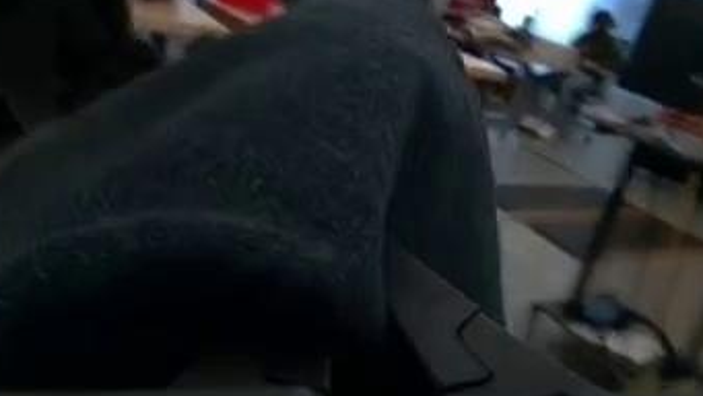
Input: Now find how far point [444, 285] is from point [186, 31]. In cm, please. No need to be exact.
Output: 219 centimetres
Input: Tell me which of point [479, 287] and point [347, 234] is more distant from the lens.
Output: point [479, 287]
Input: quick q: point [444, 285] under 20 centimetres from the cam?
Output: yes
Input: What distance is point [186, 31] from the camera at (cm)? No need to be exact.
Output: 212 centimetres
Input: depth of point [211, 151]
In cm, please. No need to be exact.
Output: 8 centimetres
